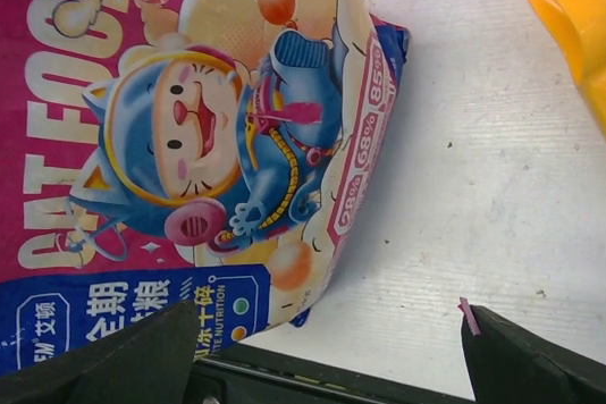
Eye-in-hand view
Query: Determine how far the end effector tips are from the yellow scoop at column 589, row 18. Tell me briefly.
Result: Something like 0.259 meters.
